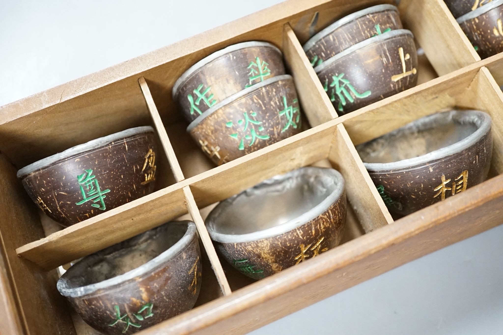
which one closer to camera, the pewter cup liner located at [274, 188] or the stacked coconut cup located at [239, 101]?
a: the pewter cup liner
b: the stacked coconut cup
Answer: b
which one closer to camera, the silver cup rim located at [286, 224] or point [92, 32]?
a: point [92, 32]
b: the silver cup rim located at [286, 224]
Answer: b
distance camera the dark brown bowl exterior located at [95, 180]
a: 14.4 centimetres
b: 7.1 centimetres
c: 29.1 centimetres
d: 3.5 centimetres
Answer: c
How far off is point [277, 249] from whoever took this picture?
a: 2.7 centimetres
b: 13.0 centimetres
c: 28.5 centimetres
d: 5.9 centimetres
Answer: c
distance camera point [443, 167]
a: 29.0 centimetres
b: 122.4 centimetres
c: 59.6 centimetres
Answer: a
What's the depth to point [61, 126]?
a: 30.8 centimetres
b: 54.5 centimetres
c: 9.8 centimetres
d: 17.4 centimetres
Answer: a
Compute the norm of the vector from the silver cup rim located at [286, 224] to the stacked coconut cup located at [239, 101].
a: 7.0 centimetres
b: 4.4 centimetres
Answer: a
